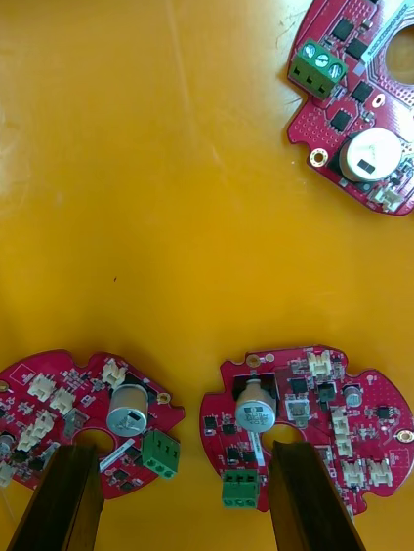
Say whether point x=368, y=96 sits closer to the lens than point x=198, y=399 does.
yes
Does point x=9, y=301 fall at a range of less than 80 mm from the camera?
no
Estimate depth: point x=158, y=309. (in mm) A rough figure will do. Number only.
161
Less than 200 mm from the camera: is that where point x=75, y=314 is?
yes
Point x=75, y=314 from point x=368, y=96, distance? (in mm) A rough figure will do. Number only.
138
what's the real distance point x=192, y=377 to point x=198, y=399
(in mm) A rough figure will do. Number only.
11
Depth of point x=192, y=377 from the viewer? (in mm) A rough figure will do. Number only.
171
